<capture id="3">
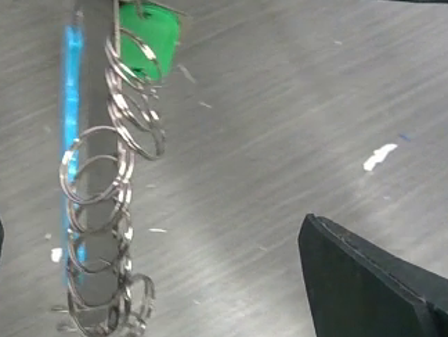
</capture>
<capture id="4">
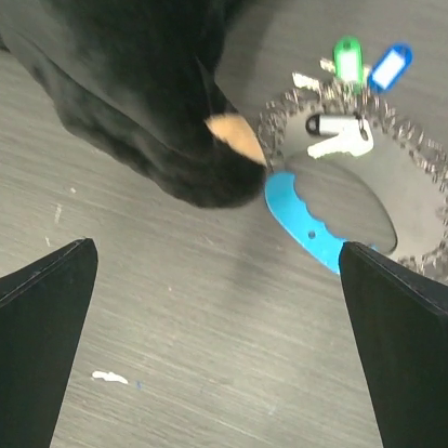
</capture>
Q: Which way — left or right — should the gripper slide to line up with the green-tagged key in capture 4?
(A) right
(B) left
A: A
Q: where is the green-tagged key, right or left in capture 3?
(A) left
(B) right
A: A
